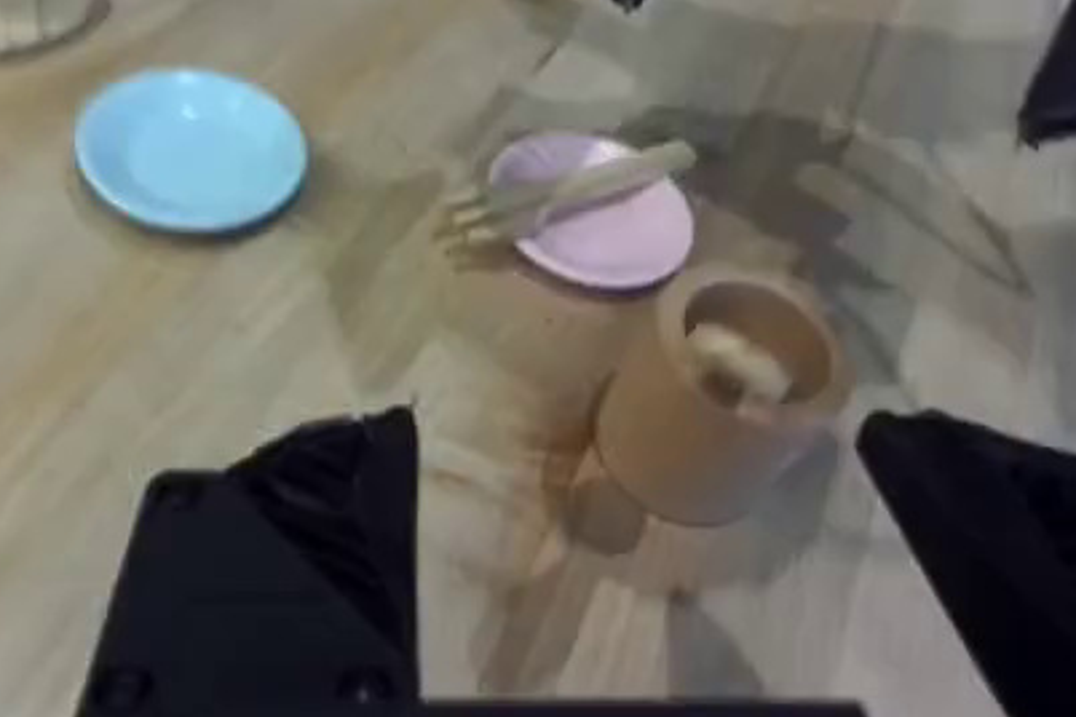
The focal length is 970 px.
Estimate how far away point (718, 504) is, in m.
0.29
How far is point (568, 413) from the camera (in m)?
0.32
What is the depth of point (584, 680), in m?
0.27
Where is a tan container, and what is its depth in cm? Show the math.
Location: (699, 445)
Edge pixels: (622, 488), (807, 292)
Size in pixels = √((807 − 622)² + (488 − 292)²) = 270 px
True size ≈ 8.1 cm
Distance = focal length × true size / size in pixels = 970 × 8.1 / 270 = 29.1 cm
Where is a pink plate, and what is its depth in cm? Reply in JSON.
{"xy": [616, 247], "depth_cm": 36.3}
